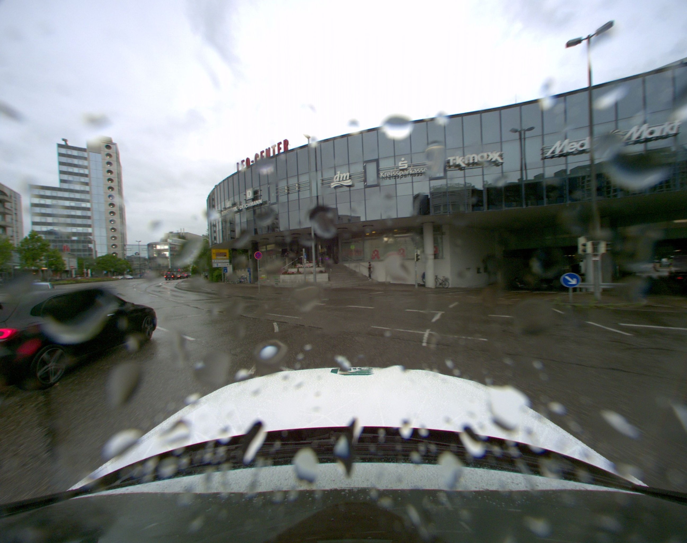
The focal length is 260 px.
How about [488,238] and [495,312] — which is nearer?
[495,312]

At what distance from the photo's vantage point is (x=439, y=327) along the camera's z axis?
686 cm

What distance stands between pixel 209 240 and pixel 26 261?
1755 inches

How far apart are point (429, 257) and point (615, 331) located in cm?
1582

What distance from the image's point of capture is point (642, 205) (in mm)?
17837

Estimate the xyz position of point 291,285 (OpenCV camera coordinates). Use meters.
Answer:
(-4.85, 1.33, 22.15)

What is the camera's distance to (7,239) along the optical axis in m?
41.6

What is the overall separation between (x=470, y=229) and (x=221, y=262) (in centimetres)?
3556

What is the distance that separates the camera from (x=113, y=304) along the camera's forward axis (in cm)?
527

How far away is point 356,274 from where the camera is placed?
81.9 feet

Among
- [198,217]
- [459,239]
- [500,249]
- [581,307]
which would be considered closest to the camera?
[581,307]

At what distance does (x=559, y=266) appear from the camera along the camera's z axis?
54954mm

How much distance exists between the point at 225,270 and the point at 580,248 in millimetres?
41900

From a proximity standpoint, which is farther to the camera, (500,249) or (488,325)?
(500,249)

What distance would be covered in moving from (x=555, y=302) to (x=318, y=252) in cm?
2190

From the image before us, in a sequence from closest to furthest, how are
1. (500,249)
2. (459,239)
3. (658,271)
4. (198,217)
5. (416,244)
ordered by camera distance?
1. (416,244)
2. (459,239)
3. (500,249)
4. (198,217)
5. (658,271)

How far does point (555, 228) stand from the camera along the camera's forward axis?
26.7 metres

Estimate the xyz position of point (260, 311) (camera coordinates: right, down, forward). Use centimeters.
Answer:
(-380, 176, 1110)

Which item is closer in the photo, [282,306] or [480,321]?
[480,321]

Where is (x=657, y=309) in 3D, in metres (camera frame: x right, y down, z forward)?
(11.09, 1.38, 9.20)

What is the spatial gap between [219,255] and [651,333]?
4406 cm

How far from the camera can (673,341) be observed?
4918mm

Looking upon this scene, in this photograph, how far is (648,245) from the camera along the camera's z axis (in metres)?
28.4
